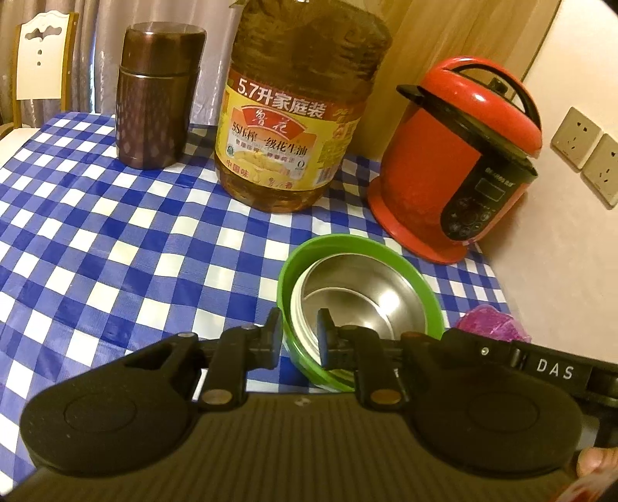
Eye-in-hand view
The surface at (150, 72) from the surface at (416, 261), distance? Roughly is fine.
The distance is about 44 cm.
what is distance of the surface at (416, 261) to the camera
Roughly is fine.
Its depth is about 39 cm.
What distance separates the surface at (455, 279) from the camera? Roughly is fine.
Depth: 40 cm.
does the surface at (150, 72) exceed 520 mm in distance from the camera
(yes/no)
no
